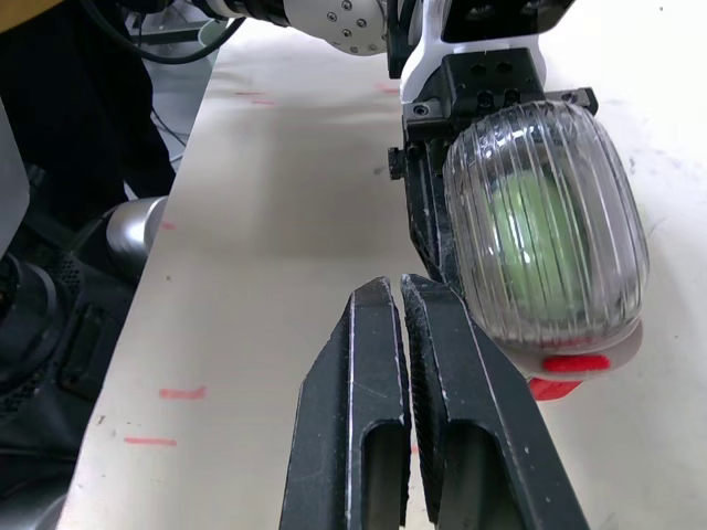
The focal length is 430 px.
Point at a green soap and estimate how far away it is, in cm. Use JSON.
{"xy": [536, 264], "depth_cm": 10.1}
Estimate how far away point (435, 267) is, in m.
0.137
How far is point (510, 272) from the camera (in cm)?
10.4
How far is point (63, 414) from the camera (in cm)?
27.8
